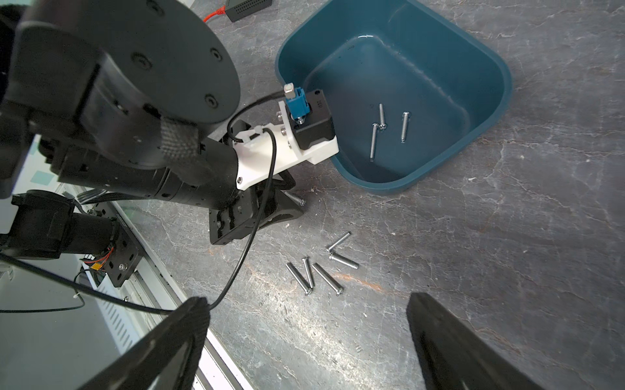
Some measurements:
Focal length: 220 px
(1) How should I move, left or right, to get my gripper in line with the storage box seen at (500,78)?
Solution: right
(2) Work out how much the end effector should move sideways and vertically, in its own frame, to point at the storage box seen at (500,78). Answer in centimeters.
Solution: 16.2cm to the right, 8.3cm up
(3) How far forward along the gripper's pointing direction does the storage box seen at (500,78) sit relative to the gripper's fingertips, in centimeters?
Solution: about 14.3cm
